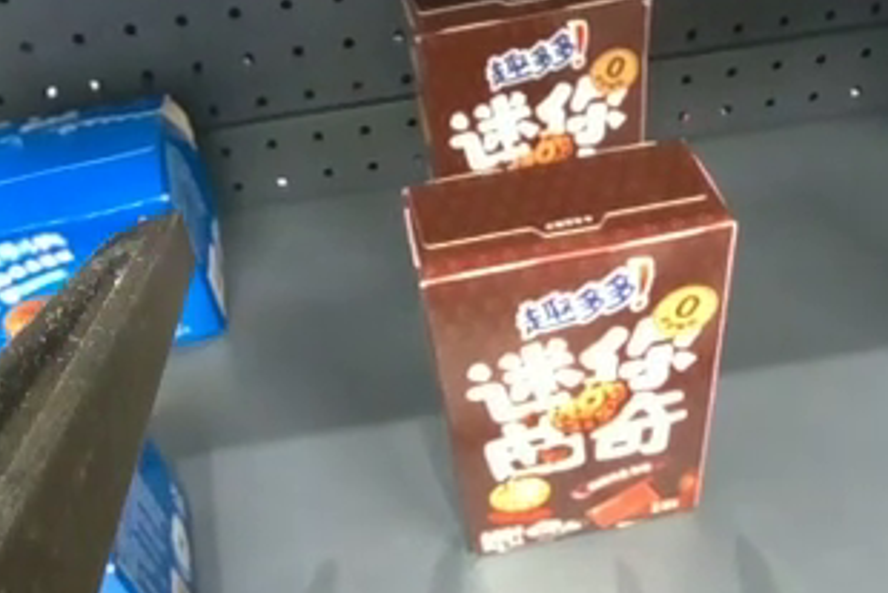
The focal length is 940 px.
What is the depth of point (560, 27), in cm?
40.6
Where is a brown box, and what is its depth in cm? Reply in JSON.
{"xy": [574, 256], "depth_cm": 28.0}
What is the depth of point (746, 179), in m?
0.498
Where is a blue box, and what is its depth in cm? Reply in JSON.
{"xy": [44, 184], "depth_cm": 42.3}
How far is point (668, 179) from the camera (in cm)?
29.6
